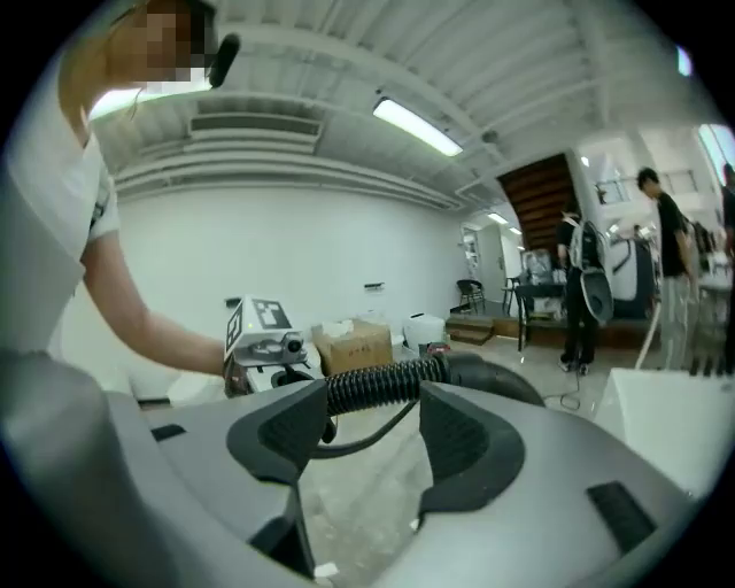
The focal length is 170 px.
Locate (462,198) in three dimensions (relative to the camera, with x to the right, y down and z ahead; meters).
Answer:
(1.888, -2.027, 3.055)

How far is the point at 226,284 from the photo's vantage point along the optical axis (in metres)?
1.564

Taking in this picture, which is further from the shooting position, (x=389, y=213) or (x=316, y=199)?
(x=389, y=213)

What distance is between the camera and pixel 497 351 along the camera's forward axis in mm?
1971

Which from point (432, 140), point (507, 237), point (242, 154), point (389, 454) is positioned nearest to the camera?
point (389, 454)

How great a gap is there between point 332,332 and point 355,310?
2.802ft

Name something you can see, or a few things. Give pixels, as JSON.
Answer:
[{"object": "hose", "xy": [380, 386]}]

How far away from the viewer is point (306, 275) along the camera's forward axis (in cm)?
201.4

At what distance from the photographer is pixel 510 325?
89.26 inches

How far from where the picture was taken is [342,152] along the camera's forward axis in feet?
6.207

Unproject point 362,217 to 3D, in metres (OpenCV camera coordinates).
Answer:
(-0.119, -1.169, 2.440)

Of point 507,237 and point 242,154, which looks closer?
point 242,154

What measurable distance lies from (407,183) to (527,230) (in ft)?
9.766

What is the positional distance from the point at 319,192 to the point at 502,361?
319.2cm

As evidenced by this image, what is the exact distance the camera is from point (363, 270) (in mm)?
2415

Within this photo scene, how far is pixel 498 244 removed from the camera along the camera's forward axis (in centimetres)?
358.4

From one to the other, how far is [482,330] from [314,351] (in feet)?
8.451

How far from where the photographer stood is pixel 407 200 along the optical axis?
9.635 ft
